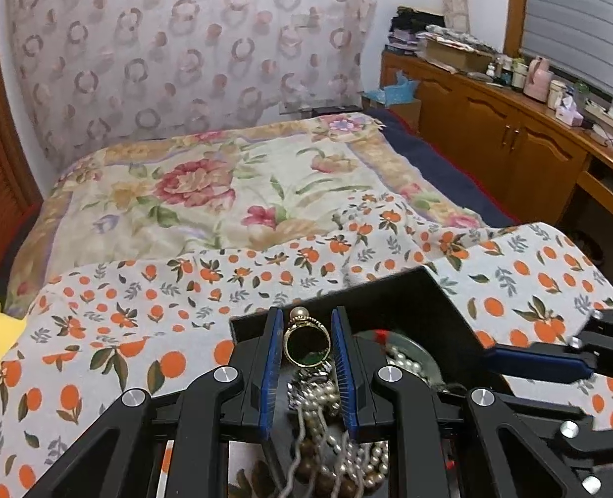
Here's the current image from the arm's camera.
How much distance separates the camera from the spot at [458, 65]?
That's 126.6 cm.

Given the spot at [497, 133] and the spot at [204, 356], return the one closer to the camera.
The closer one is the spot at [204, 356].

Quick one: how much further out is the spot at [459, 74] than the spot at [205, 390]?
121.6 cm, approximately.

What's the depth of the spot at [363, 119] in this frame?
123.1 cm.

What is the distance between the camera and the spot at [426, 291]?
It's about 18.7 cm away.

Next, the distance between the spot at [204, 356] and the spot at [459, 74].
About 173.6 cm, straight-line.

